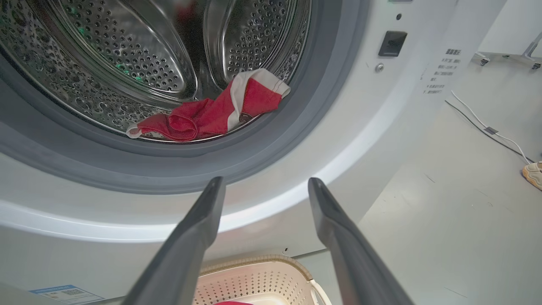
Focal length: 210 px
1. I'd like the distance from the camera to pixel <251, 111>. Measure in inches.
Around 10.8 inches
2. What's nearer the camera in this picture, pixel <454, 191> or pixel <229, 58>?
Pixel <229, 58>
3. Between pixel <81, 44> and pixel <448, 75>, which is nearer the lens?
Pixel <448, 75>
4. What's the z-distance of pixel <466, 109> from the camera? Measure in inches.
Around 44.8 inches
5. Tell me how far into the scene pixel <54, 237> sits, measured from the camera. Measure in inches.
Around 8.3 inches
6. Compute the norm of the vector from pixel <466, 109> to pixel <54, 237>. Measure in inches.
Around 66.8 inches
